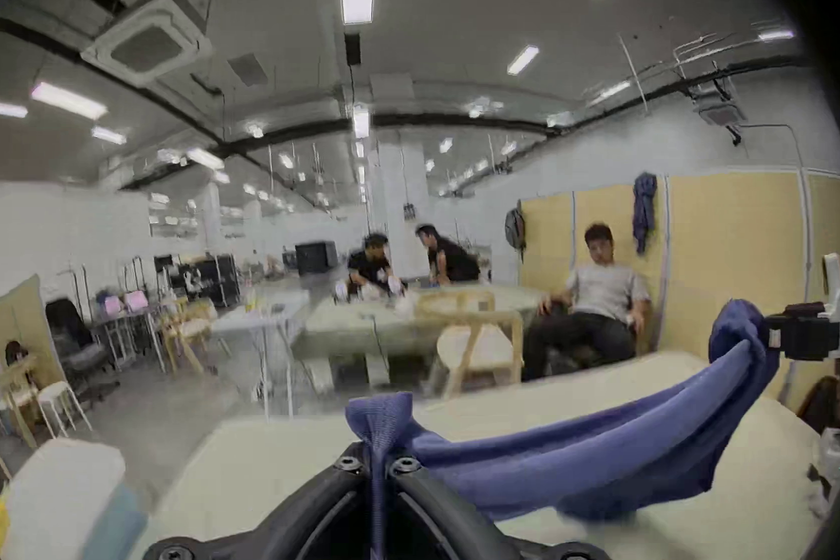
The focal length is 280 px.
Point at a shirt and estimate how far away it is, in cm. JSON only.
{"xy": [462, 264], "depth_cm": 285.1}
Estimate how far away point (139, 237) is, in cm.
435.4
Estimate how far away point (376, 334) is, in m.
1.776
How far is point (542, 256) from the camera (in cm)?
255.2
